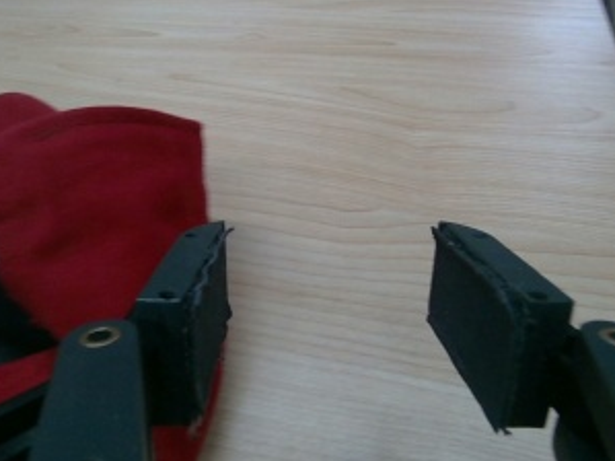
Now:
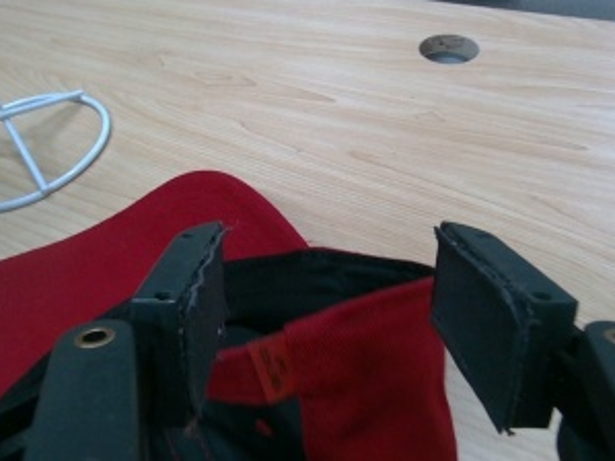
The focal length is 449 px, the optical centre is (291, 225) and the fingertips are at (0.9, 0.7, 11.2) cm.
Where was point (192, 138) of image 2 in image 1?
[5, 85]
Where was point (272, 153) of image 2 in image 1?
[90, 86]
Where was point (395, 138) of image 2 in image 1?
[216, 58]
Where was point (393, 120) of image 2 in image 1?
[216, 43]
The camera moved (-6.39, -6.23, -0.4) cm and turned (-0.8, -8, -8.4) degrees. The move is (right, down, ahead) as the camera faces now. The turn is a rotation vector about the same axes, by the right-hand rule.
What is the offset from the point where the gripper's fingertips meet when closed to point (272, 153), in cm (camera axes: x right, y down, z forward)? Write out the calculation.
In image 1: (90, 86)
Lens distortion: small
With the camera's turn undone = (90, 86) rotated by (0.8, 8, 8.4) degrees = (182, 64)
Disparity in x = 182 - 272 = -90 px
Pixels from centre = 182 - 291 = -109 px
Depth = (focal length × move right - pixels from centre × move ahead) / disparity = (449 × (-6.39) - (-109) × (-0.4)) / (-90) = (-2869.11 - 43.6) / (-90) = -2912.71 / (-90) = 32.4 cm
Right of the camera = (x - centre x) × depth / focal length = (272 - 291) × 32.4 / 449 = -1.4 cm
Down from the camera = (y - centre y) × depth / focal length = (153 - 225) × 32.4 / 449 = -5.2 cm
From the fingertips = (right, down, depth) - fingertips = (-1.4, -5.2, 32.4) - (0.9, 0.7, 11.2) = (-2.3, -5.9, 21.2) cm
Between the fingers? no
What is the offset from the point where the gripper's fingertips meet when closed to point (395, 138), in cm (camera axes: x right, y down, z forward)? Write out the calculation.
In image 1: (216, 58)
Lens distortion: small
With the camera's turn undone = (216, 58) rotated by (0.8, 8, 8.4) degrees = (304, 48)
Disparity in x = 304 - 395 = -91 px
Pixels from centre = 304 - 291 = 13 px
Depth = (focal length × move right - pixels from centre × move ahead) / disparity = (449 × (-6.39) - 13 × (-0.4)) / (-91) = (-2869.11 - (-5.2)) / (-91) = -2863.91 / (-91) = 31.5 cm
Right of the camera = (x - centre x) × depth / focal length = (395 - 291) × 31.5 / 449 = 7.3 cm
Down from the camera = (y - centre y) × depth / focal length = (138 - 225) × 31.5 / 449 = -6.1 cm
From the fingertips = (right, down, depth) - fingertips = (7.3, -6.1, 31.5) - (0.9, 0.7, 11.2) = (6.4, -6.8, 20.3) cm
Between the fingers? no
